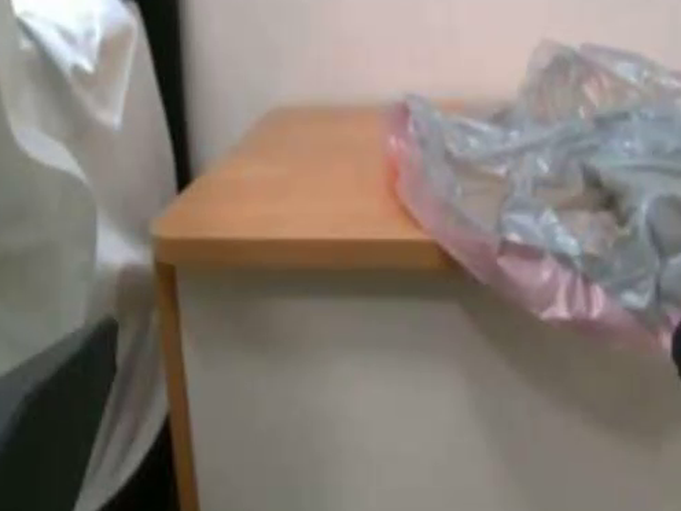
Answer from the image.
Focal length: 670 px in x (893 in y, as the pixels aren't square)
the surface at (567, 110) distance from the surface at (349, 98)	27.5 centimeters
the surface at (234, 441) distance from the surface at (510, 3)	41.2 centimeters
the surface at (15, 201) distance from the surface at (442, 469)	26.7 centimeters
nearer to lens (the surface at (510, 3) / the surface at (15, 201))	The surface at (15, 201)
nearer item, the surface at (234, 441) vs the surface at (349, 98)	The surface at (234, 441)
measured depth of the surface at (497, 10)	64.5 centimeters
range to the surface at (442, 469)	40.0 centimeters
